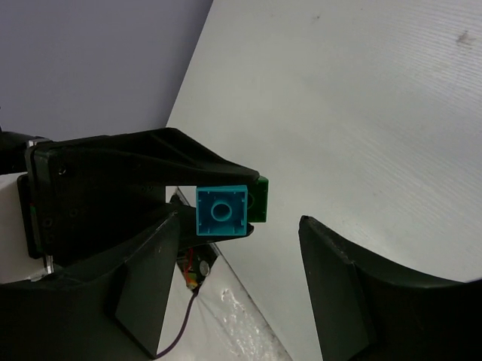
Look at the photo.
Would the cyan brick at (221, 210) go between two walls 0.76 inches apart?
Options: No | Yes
No
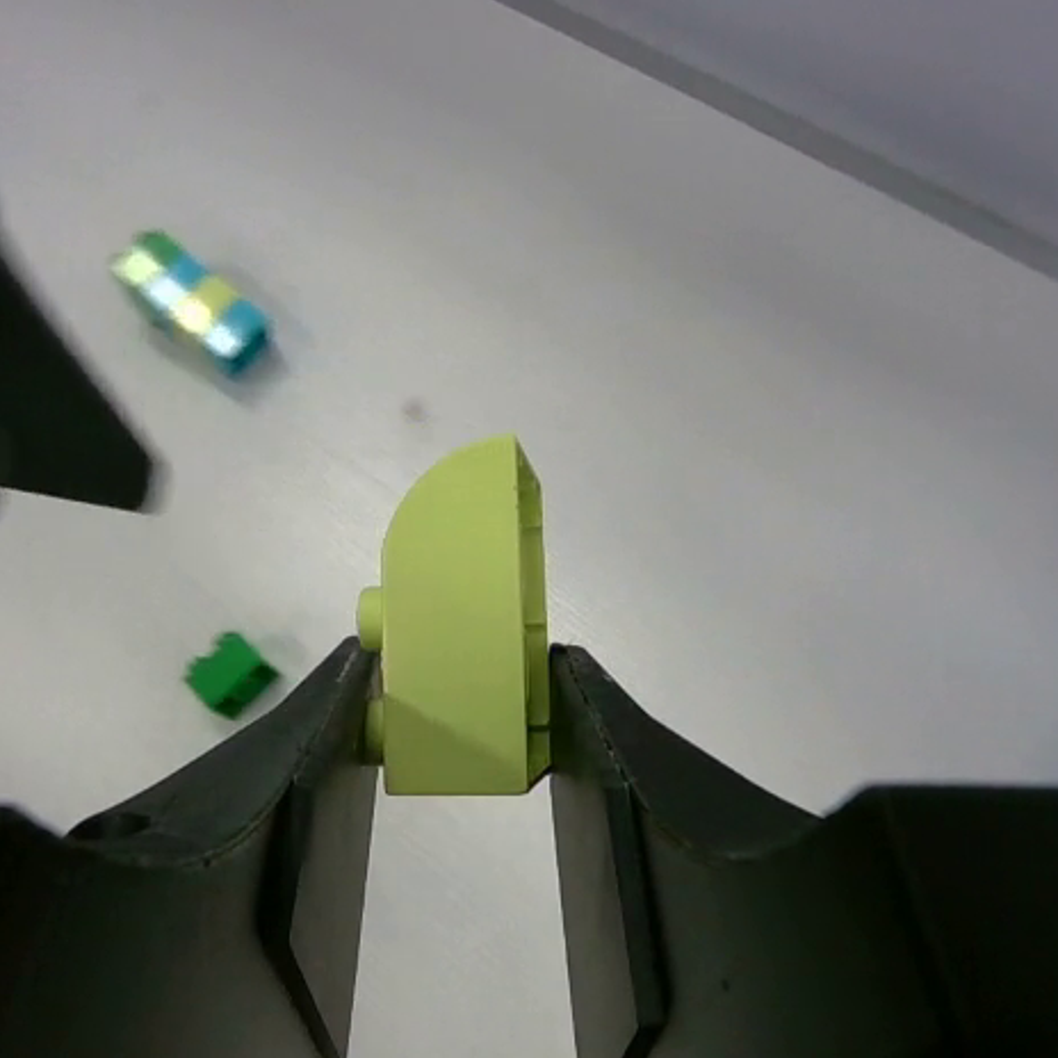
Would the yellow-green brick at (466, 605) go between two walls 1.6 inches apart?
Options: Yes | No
Yes
